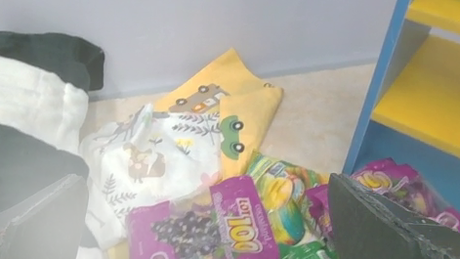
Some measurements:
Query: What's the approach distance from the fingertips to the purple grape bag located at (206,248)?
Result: 11.1 centimetres
